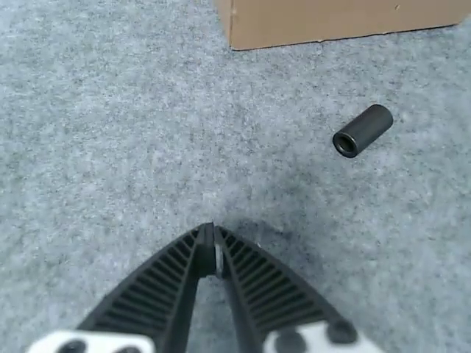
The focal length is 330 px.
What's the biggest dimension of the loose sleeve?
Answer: Around 38 mm.
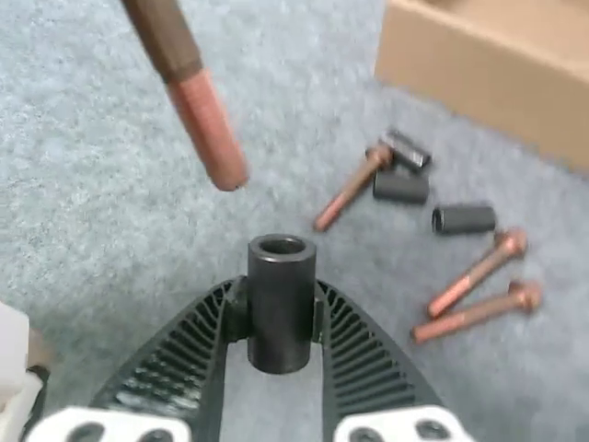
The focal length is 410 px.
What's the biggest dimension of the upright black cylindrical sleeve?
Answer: Around 42 mm.
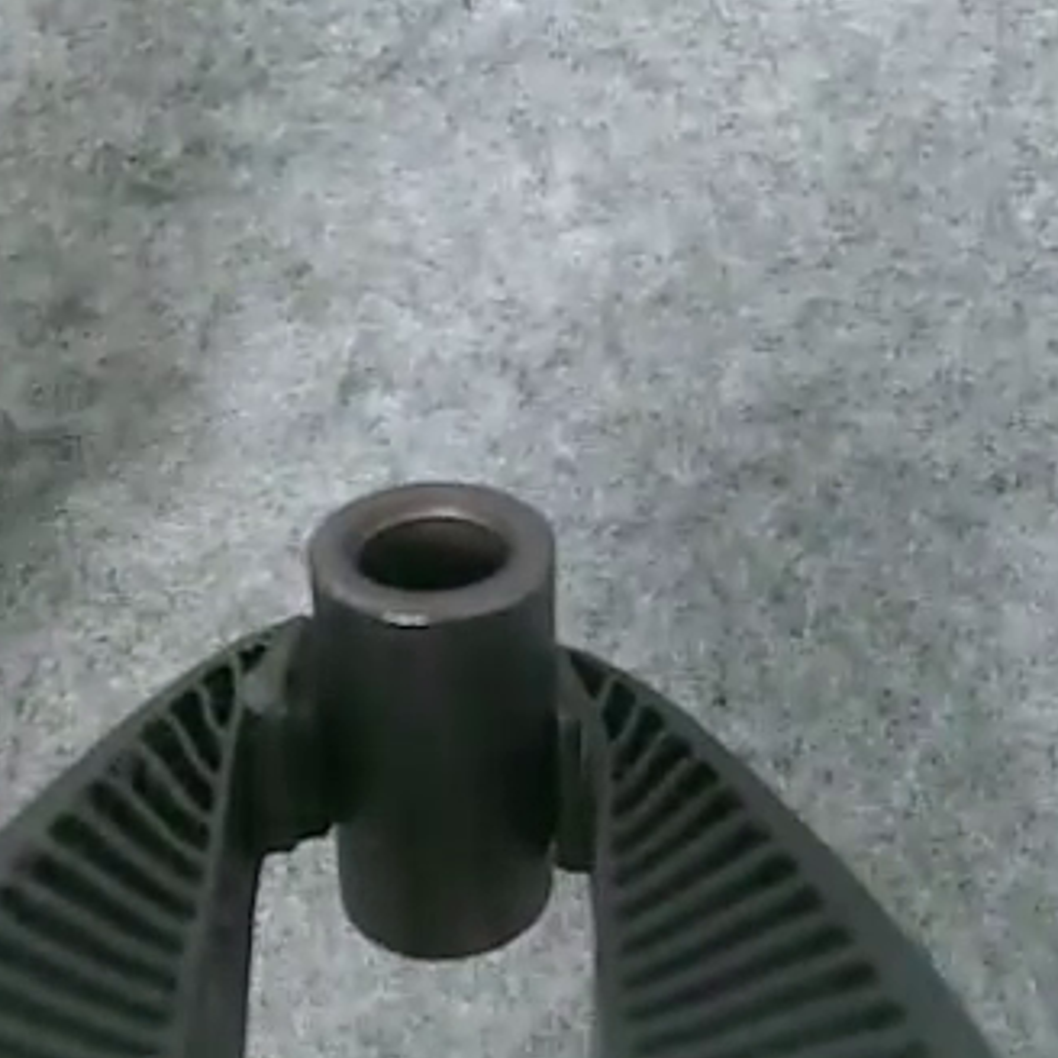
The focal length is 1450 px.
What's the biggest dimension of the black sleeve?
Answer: Around 41 mm.
